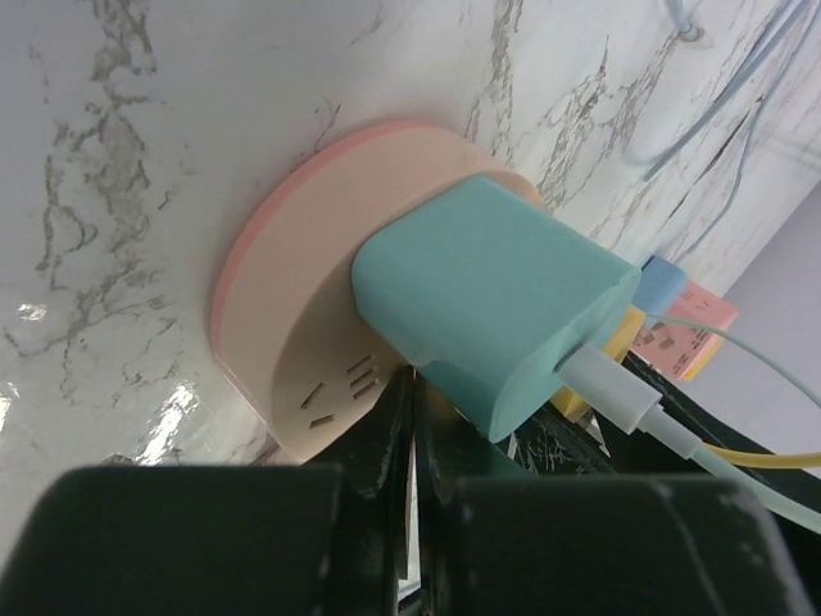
**Question:** Range to the yellow plug at (568, 404)?
**Answer:** 5.2 inches

**Question:** Jaw opening for the teal plug at (477, 285)?
**Answer:** 1.8 inches

**Question:** What distance is the teal plug at (477, 285) from the camera at?
**Answer:** 3.8 inches

**Question:** I want to know how far the yellow plug at (568, 404) is from the teal plug at (477, 285).
**Answer:** 2.1 inches

